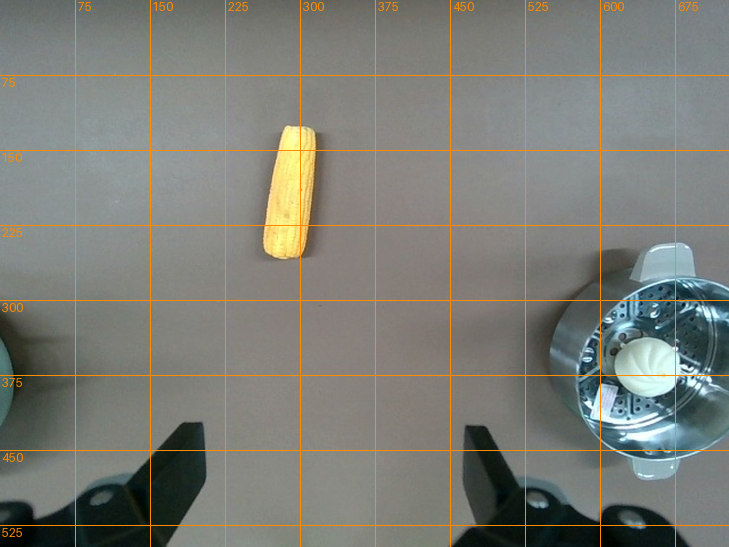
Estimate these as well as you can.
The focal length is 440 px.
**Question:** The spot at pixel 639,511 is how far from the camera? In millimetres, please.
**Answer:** It's roughly 97mm from the lens.

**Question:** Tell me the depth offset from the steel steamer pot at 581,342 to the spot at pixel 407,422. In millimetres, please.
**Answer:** By about 88mm.

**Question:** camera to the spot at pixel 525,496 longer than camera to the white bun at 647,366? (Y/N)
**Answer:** N

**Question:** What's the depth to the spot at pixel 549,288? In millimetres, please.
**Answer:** It's roughly 588mm from the lens.

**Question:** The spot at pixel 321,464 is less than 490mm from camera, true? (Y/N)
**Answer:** N

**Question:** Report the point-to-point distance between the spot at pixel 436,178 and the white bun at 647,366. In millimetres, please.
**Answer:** Estimated: 368mm.

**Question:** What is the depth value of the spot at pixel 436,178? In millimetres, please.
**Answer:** Maybe 554mm.

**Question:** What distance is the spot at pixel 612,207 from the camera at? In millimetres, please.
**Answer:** It's roughly 569mm from the lens.

